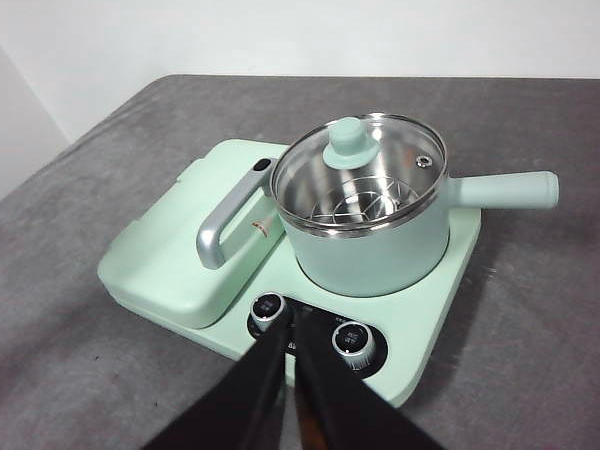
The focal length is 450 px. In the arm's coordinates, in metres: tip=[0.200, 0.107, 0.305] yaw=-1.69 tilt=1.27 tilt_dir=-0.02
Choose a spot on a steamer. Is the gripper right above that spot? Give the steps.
Steamer: at (370, 252)
Going straight down, the gripper lands: below the image
Error right in the image ≈ 0.019 m
Error up in the image ≈ 0.194 m
Image right, in the arm's axes = (cos(yaw), sin(yaw)) = (cos(-1.69), sin(-1.69)) = (-0.119, -0.993)
Image up, in the arm's axes = (-sin(yaw), cos(yaw)) = (0.993, -0.119)
Move = error right × image right + error up × image up = 0.019 × (-0.119, -0.993) + 0.194 × (0.993, -0.119) = (0.190, -0.042) m
Goal = tip + move = (0.200, 0.107) + (0.190, -0.042) = (0.390, 0.065) m
Length of the move = √(0.190² + (-0.042)²) = 0.195 m
Lined up (within 0.02 m)? 0.195 ≥ 0.02, so no
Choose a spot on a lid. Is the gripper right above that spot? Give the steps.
Lid: at (360, 171)
Going straight down, the gripper lands: below the image
Error right in the image ≈ 0.026 m
Error up in the image ≈ 0.251 m
Image right, in the arm's axes = (cos(yaw), sin(yaw)) = (cos(-1.69), sin(-1.69)) = (-0.119, -0.993)
Image up, in the arm's axes = (-sin(yaw), cos(yaw)) = (0.993, -0.119)
Move = error right × image right + error up × image up = 0.026 × (-0.119, -0.993) + 0.251 × (0.993, -0.119) = (0.246, -0.056) m
Goal = tip + move = (0.200, 0.107) + (0.246, -0.056) = (0.446, 0.051) m
Length of the move = √(0.246² + (-0.056)²) = 0.252 m
Lined up (within 0.02 m)? 0.252 ≥ 0.02, so no
